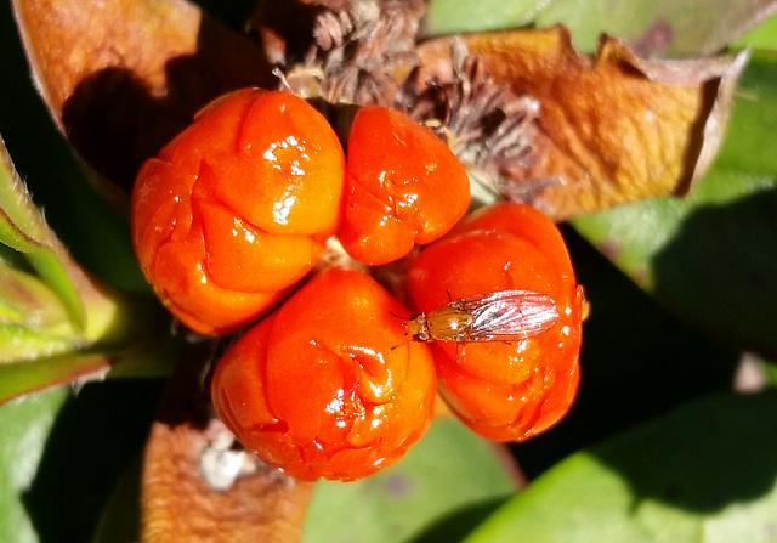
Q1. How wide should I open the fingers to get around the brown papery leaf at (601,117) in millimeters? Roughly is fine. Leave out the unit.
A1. 7

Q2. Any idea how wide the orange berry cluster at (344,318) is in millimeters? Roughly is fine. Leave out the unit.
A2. 17

